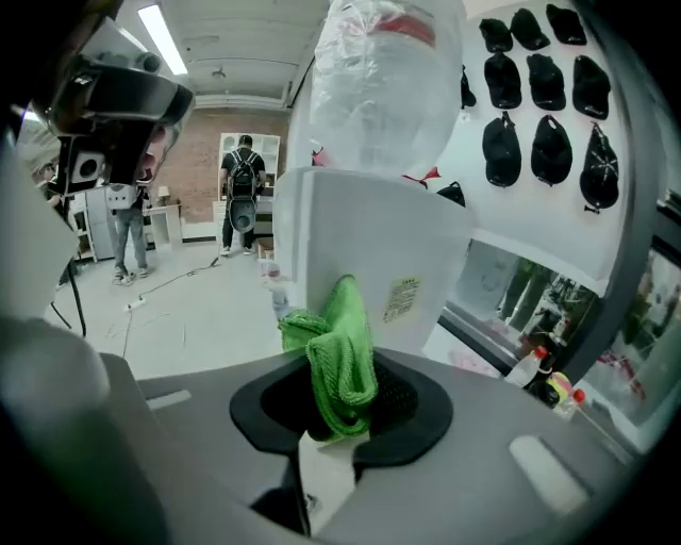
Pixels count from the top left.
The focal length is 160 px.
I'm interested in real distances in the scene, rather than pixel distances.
Operator: how far is it pixel x=393, y=221 to pixel x=265, y=158
Tell me briefly.
Robot: Straight line: 318.3 centimetres.
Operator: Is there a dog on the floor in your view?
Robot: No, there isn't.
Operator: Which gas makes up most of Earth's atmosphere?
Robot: Nitrogen
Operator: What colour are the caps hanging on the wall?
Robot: The caps on the wall are black.
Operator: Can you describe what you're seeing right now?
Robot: I see a green cloth held in front of a white water dispenser with a large clear bottle on top, in a bright room with caps on the wall and people in the background.
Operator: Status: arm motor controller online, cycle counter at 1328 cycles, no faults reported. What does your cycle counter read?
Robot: 1328 cycles
Operator: Tell me if the bunched green cloth near x=339, y=367 is nearer to the camera than 4 centimetres. Answer yes or no.
Robot: No.
Operator: How far apart are pixel x=424, y=145 and the bunched green cloth near x=339, y=367 in real space, point to point? Tell me briefly.
Robot: Approximately 26.1 centimetres.
